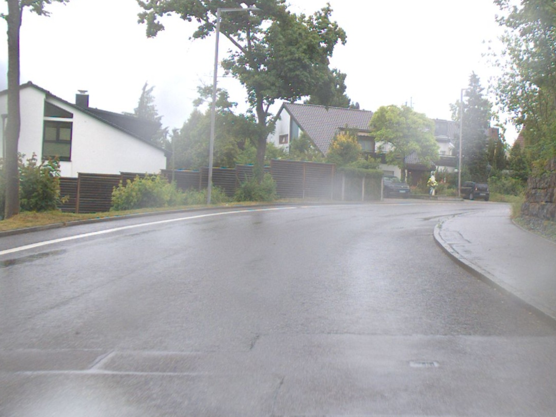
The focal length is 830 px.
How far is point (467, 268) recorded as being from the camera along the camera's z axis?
13263 mm

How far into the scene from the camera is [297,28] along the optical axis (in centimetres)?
4082

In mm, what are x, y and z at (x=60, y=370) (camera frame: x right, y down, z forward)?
(-1643, 1172, 6644)

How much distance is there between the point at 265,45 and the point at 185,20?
14.8 ft

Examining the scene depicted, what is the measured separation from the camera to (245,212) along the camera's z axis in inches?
1220

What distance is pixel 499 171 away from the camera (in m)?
77.2

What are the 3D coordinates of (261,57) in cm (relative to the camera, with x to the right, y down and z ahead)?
(-82, -702, 4065)

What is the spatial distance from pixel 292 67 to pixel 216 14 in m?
4.52

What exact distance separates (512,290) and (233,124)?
32040 mm

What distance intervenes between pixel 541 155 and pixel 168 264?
16268 mm

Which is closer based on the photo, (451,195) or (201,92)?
(201,92)

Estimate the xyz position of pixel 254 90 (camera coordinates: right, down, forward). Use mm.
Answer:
(-1162, -5589, 41363)

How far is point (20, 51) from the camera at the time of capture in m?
22.2

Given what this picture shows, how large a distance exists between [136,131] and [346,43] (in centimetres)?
1661

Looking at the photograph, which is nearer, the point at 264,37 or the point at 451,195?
the point at 264,37

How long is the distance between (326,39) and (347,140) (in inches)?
676

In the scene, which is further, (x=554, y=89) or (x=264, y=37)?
(x=264, y=37)

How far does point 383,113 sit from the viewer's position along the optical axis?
66.3 metres

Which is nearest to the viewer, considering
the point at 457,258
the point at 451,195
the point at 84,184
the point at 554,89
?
the point at 457,258

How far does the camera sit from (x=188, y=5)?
40907 mm

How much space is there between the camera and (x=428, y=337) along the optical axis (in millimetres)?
7690

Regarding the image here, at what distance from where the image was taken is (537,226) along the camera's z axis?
2121 centimetres

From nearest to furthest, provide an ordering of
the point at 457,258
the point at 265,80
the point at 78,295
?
the point at 78,295 < the point at 457,258 < the point at 265,80
